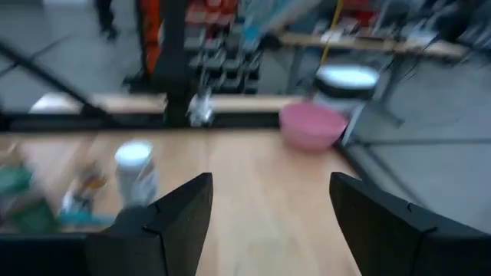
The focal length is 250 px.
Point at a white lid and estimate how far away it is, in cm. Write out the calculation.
Position in the image: (133, 152)
Endpoints: (115, 154), (150, 154)
Apparent size = 150 − 115 = 35 px
True size ≈ 4.6 cm
Distance from the camera = focal length × true size / apparent size = 250 × 4.6 / 35 = 32.9 cm
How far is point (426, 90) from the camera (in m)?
3.56
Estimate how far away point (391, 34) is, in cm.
234.8
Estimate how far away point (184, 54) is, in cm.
51.5
